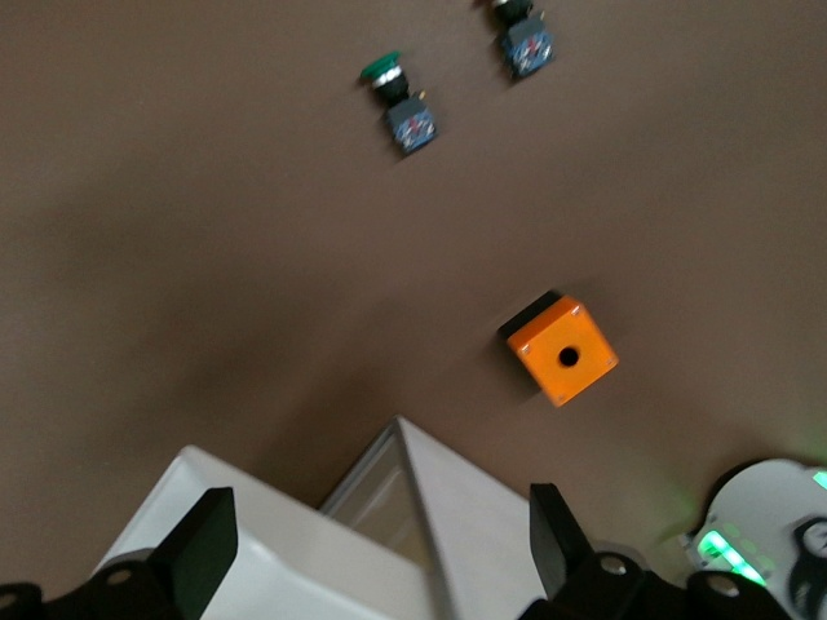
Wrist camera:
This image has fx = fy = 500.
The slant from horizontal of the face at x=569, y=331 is 2°.
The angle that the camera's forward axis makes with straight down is 18°.
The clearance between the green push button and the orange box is 256 mm.
